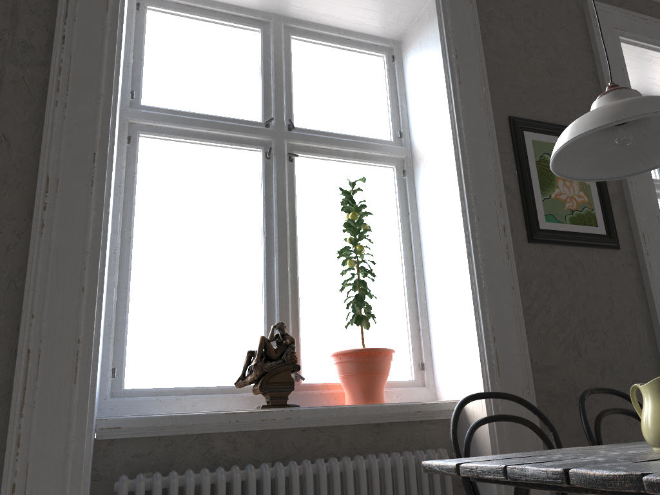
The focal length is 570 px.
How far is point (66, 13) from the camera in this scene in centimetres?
196

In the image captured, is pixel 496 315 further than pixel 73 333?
Yes

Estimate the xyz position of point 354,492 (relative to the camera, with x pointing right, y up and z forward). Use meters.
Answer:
(0.00, -0.88, 2.05)

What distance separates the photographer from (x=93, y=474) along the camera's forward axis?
1.79m

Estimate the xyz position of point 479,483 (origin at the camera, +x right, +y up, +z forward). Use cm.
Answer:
(47, -89, 215)

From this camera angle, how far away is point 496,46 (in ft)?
9.09

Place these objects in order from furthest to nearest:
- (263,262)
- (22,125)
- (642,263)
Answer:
(642,263)
(263,262)
(22,125)

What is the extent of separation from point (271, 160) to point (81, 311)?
113 centimetres

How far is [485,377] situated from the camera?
218 cm

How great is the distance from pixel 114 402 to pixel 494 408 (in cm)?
138

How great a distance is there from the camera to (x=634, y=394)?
4.84 ft

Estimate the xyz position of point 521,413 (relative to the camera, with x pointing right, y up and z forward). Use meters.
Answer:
(0.63, -0.63, 2.16)

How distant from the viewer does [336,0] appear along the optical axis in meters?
2.71

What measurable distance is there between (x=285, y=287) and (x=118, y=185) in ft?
2.54

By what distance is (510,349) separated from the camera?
2233mm

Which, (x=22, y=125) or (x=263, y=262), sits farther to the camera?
(x=263, y=262)

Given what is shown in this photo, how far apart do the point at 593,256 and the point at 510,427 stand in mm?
931

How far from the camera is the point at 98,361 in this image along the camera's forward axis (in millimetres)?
1698

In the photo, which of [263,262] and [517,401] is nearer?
[517,401]

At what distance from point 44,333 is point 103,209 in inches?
16.4

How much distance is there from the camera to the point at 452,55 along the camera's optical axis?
103 inches

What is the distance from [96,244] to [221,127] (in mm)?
909

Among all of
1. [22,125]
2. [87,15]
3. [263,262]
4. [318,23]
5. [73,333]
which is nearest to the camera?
[73,333]
